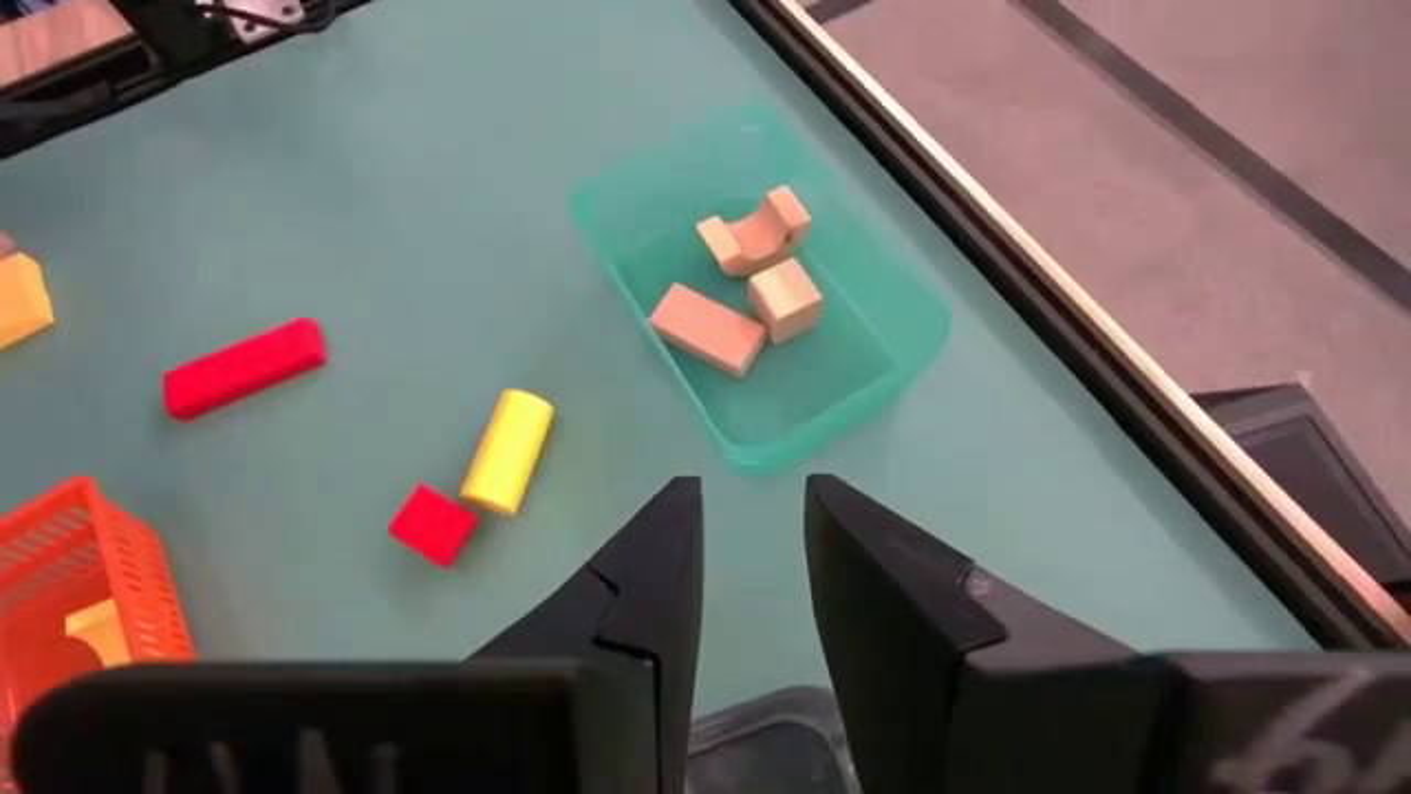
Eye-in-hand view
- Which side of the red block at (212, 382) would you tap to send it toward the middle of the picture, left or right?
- Left
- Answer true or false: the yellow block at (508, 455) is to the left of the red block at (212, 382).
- False
